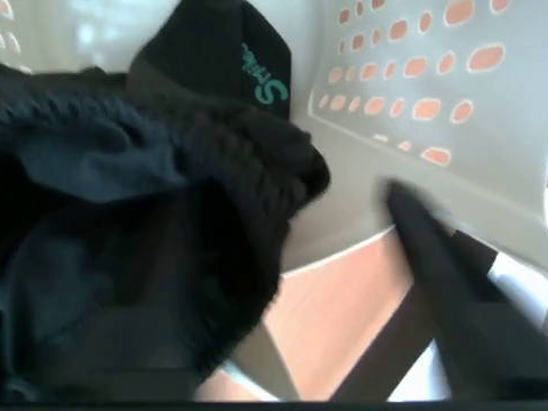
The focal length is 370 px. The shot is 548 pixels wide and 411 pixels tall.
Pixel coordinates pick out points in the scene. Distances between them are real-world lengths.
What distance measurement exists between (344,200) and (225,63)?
0.26m

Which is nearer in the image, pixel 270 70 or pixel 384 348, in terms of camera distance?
pixel 270 70

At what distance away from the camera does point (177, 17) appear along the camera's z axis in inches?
16.47

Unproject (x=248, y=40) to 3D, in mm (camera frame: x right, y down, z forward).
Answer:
(-30, -194, 435)

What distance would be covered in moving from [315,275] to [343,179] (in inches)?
11.95

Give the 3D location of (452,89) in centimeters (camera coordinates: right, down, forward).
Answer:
(13.7, -8.9, 28.8)

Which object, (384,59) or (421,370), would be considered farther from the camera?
(421,370)

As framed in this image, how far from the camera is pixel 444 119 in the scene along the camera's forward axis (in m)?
0.28

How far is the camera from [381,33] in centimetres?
34.2

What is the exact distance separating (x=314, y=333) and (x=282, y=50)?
41.3cm

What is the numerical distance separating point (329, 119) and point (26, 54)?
35.1cm

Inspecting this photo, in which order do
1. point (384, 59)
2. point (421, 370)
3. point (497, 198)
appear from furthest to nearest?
1. point (421, 370)
2. point (384, 59)
3. point (497, 198)

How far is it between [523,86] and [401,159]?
8.8 centimetres

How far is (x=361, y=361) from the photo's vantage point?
59.7 centimetres

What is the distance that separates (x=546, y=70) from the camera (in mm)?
224

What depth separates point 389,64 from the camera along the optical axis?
0.33 meters

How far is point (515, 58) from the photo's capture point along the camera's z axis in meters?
0.25

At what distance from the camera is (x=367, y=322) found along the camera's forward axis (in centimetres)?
59.8

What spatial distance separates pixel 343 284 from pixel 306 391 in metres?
0.19

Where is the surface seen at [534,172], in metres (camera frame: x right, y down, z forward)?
(0.154, -0.019, 0.222)

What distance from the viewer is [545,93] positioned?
0.749 feet

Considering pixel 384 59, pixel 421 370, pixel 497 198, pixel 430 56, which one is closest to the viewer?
pixel 497 198
